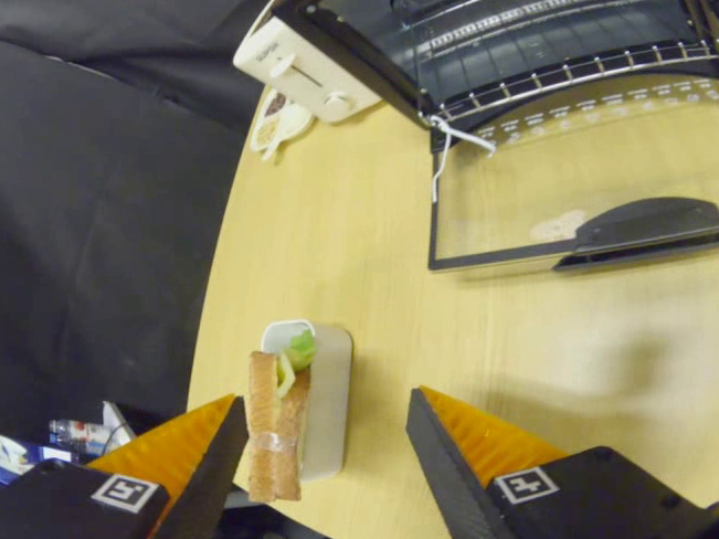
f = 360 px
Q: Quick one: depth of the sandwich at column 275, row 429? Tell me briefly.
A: Approximately 0.164 m.
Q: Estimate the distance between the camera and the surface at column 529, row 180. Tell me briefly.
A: 0.222 m.
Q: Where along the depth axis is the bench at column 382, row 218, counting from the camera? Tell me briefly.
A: I'd estimate 0.301 m.
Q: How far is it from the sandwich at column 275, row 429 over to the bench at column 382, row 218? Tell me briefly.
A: Best guess: 0.207 m.
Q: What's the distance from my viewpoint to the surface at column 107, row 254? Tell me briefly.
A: Somewhere near 0.705 m.
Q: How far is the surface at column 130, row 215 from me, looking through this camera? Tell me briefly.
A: About 0.729 m.
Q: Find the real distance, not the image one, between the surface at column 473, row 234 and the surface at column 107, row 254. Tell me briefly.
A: approx 0.816 m
